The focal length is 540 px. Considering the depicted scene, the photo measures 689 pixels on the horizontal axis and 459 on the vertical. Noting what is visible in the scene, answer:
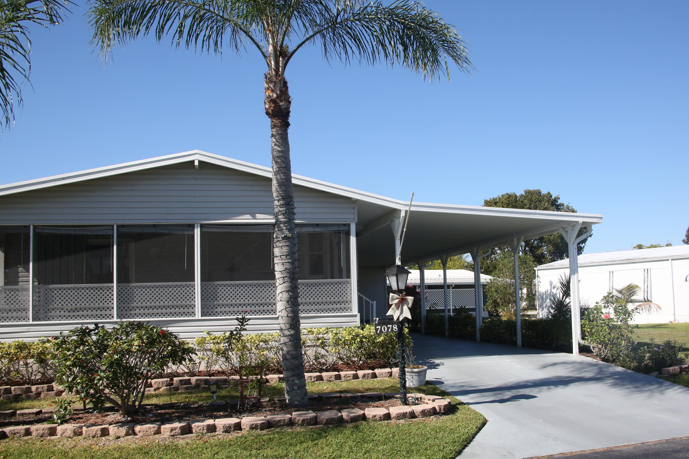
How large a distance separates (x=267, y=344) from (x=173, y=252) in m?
4.50

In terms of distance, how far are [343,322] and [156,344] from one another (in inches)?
209

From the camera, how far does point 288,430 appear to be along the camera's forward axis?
20.6 feet

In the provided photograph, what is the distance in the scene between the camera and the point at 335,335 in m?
10.2

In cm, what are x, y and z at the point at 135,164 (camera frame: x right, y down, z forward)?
(-415, -127, 1102)

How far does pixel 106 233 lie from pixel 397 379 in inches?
266

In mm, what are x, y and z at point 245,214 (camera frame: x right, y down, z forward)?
(-2081, -295, 11485)

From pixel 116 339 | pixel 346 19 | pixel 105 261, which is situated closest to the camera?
pixel 116 339

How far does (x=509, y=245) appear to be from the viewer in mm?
15907

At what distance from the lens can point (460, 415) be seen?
700 cm

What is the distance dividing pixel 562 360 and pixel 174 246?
30.8ft

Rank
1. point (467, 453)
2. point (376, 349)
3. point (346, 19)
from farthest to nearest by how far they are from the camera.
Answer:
1. point (376, 349)
2. point (346, 19)
3. point (467, 453)

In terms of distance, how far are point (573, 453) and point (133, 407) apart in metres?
5.39

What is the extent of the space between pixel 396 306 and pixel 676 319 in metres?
19.0

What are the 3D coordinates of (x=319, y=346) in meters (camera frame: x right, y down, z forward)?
(-0.46, 2.21, 10.08)

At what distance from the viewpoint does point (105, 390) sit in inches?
299

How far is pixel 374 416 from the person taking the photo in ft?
21.9

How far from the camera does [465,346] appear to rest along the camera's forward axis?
49.0 ft

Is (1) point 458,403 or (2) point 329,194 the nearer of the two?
(1) point 458,403

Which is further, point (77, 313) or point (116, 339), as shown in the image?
point (77, 313)

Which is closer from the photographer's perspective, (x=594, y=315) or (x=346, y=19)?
(x=346, y=19)

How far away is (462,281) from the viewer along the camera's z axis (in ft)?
109

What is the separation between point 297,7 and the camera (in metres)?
7.86
